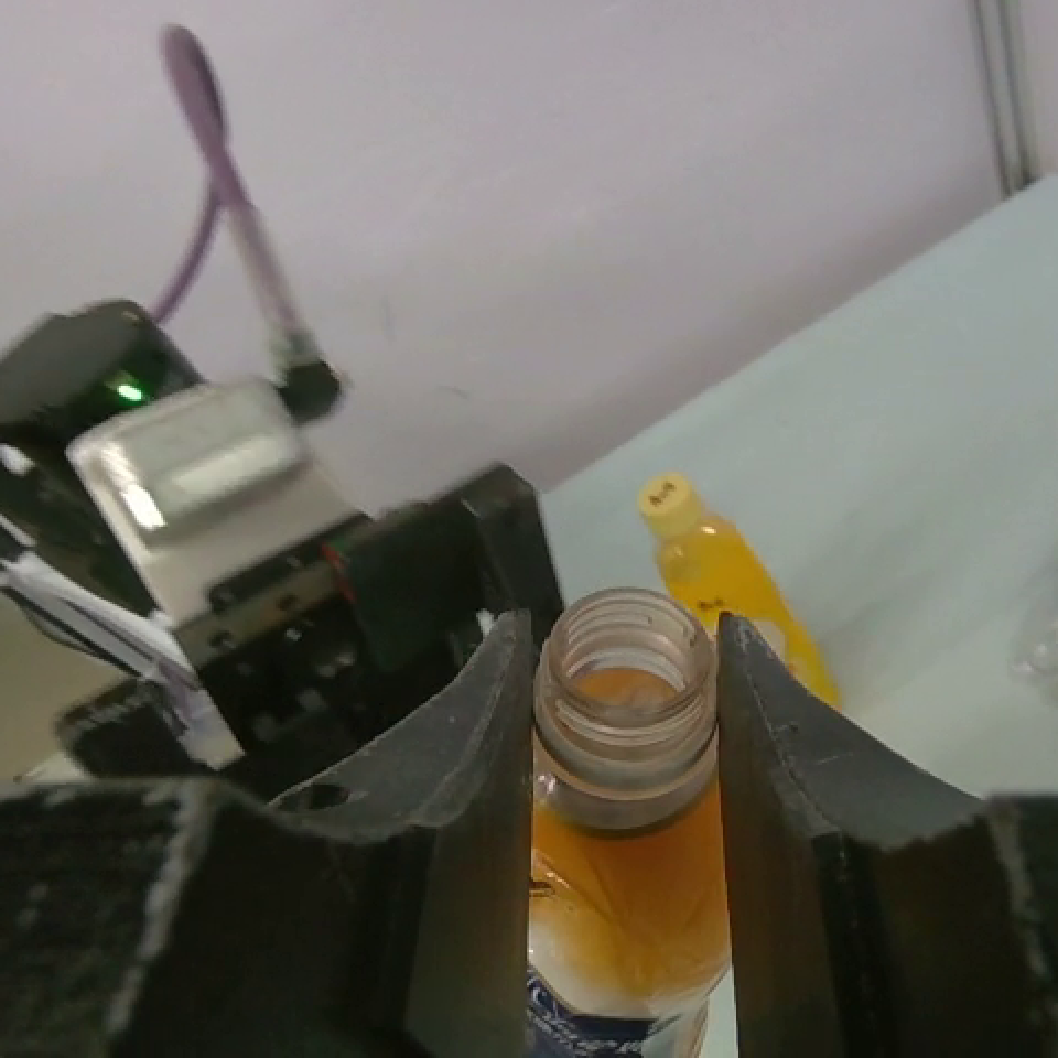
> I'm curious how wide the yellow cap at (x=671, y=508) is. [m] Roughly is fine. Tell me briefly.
Looks like 0.03 meters.
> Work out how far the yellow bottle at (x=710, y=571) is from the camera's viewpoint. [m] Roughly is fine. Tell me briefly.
The yellow bottle at (x=710, y=571) sits about 0.46 meters away.
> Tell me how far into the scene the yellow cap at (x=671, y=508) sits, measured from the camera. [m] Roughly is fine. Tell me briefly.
0.43 meters or so.
